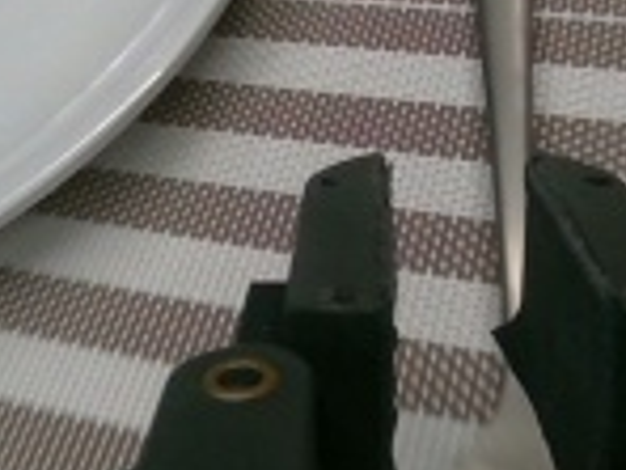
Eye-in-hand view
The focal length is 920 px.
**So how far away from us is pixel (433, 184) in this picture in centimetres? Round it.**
Approximately 16 cm

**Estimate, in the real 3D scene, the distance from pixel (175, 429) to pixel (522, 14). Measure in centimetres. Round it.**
Approximately 12 cm

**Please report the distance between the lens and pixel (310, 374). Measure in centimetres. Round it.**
Approximately 7 cm

